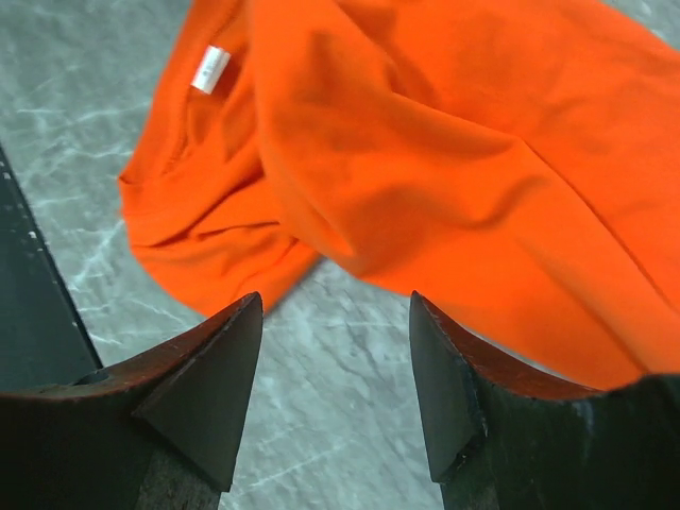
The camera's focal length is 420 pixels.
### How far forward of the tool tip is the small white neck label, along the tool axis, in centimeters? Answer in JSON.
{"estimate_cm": 15.0}

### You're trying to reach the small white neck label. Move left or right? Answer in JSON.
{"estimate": "left"}

